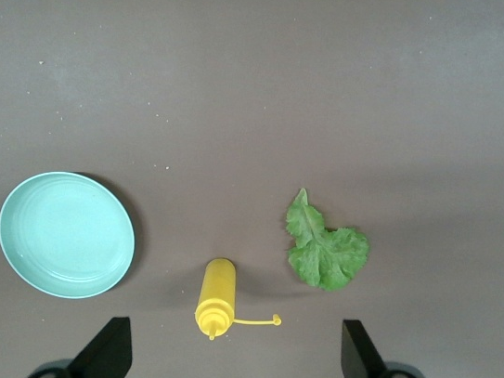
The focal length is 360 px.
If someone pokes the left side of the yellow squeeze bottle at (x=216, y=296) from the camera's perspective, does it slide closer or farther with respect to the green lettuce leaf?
Closer.

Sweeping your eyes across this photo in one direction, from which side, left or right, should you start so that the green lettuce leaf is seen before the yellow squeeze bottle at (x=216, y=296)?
Right.

